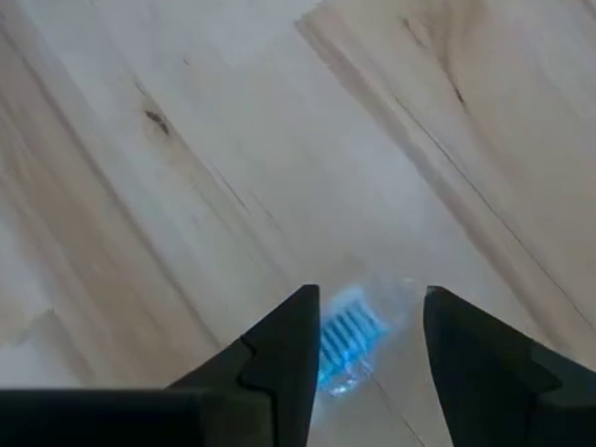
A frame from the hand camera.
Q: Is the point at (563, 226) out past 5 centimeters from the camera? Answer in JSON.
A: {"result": true}
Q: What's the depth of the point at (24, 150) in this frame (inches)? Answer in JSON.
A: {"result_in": 5.7}
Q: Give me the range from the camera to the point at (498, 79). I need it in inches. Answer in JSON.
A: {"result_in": 4.9}
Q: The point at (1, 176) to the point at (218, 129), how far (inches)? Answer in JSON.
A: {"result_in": 2.8}
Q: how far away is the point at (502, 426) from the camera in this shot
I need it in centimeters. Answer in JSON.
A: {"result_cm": 6.4}
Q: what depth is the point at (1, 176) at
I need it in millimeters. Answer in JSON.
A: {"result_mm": 144}
